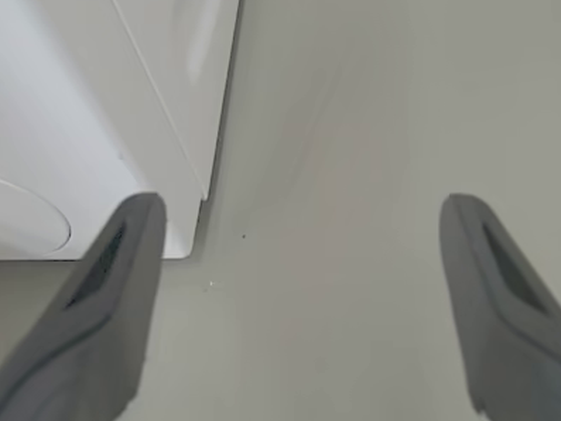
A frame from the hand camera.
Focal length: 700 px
Question: Point (201, 24) — depth?
a) 39 centimeters
b) 148 centimeters
c) 76 centimeters
Answer: a

Question: How far away from the viewer does point (348, 7) sit?
a) 48 centimeters
b) 104 centimeters
Answer: a

Question: Compare point (284, 144) with point (105, 171): which one is closer to the camera?
a) point (105, 171)
b) point (284, 144)
Answer: a

Question: Range to point (207, 420)?
a) 78 centimeters
b) 36 centimeters
Answer: b

Question: Report the depth value at point (539, 113).
a) 41 centimeters
b) 24 centimeters
c) 14 centimeters
d) 70 centimeters
Answer: a

